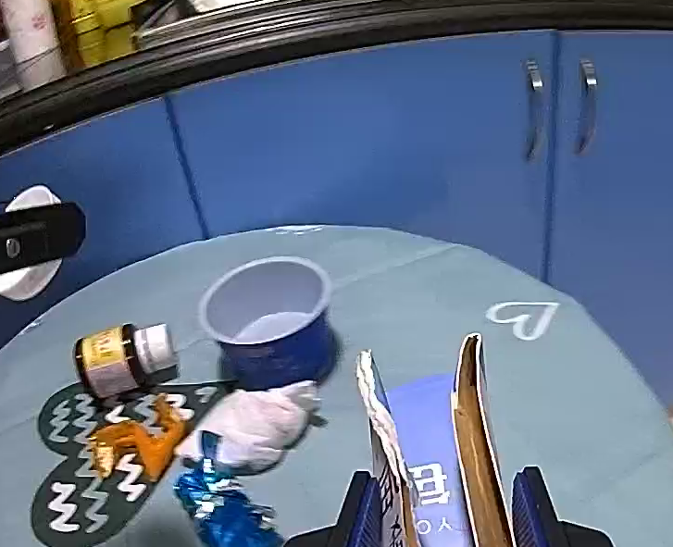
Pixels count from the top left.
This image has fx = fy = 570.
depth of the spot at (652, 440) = 0.274 m.
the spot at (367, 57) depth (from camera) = 0.488 m.
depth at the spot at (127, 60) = 0.456 m.
